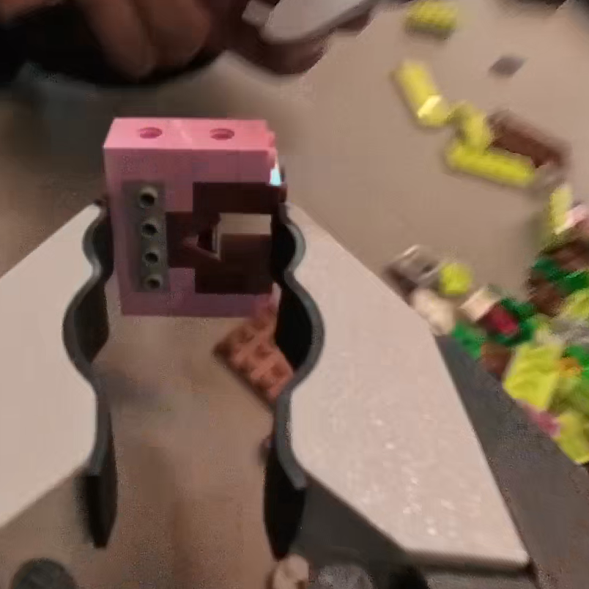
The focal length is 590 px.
(1) Say how far the surface at (173, 71) is from the surface at (17, 143). Answer in mm. Answer in a sentence.
Solution: They're about 68 mm apart.
(2) At what distance from the camera does the surface at (11, 362) appear? Answer in mm. Tell me briefly.
Solution: Looks like 81 mm.
(3) What is the depth value of the surface at (173, 71)? Answer in mm. Answer in a sentence.
Solution: It's 228 mm away.
(4) is the surface at (235, 137) behind the surface at (412, 108) depth-wise
Solution: no
(5) Straight-line distance, the surface at (97, 210) to the surface at (11, 362)? Answer in mm. Tell me briefly.
Solution: 48 mm
(6) Please tell me the depth of the surface at (17, 143) as seen from the camera. Answer in mm. Tell me briefly.
Solution: Somewhere near 207 mm.
(7) Could you estimate how far the surface at (577, 53) is from the camera? Answer in mm. Tell me briefly.
Solution: Maybe 473 mm.
